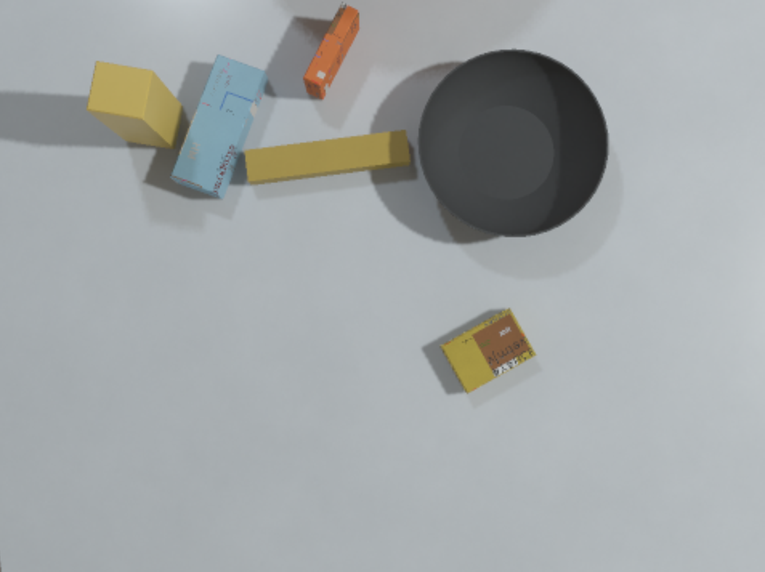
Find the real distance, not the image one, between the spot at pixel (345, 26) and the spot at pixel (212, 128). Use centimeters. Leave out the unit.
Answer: 11.0
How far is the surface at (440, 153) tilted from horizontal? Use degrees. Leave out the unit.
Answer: 40
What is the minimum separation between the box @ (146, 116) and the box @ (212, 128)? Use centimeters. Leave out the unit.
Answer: 0.9
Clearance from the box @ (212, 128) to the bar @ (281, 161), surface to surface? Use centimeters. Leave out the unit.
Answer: 0.5
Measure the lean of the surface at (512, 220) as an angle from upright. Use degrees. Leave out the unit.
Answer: 47
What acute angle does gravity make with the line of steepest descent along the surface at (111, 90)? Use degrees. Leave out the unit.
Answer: 90
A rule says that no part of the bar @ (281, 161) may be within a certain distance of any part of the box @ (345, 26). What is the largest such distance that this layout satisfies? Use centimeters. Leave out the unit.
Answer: 3.1
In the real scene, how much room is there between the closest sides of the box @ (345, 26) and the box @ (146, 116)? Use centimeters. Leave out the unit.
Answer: 8.5
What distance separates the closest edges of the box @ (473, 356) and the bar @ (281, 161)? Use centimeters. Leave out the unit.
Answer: 11.7
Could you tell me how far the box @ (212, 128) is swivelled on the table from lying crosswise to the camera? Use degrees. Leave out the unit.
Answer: 70
